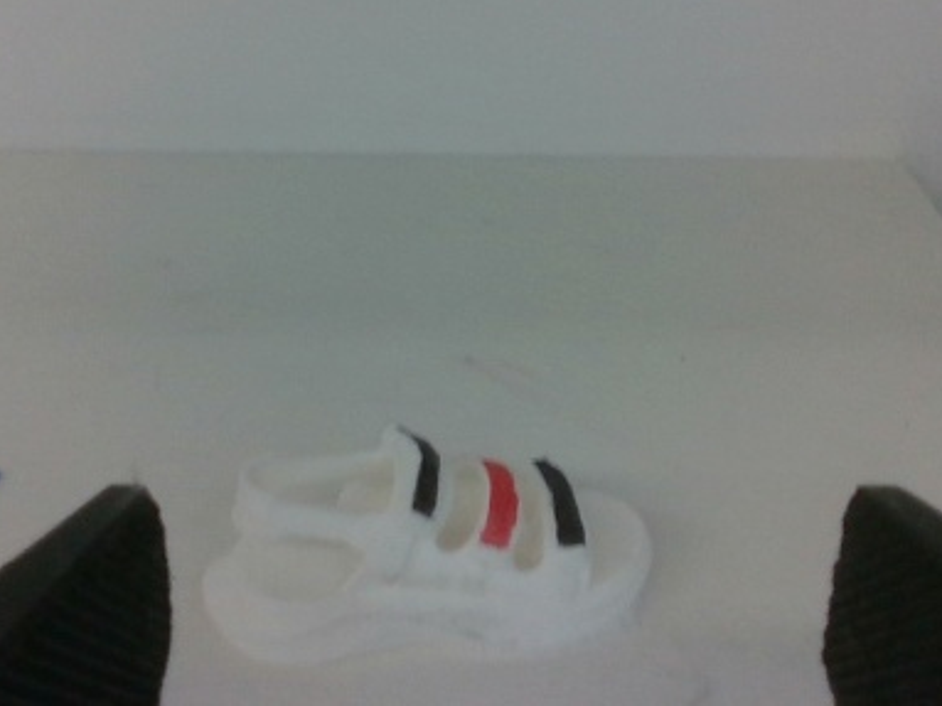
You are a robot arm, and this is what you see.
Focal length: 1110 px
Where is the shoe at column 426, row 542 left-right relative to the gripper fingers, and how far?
0.5 inches left
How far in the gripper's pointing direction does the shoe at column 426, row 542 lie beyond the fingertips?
6.6 inches
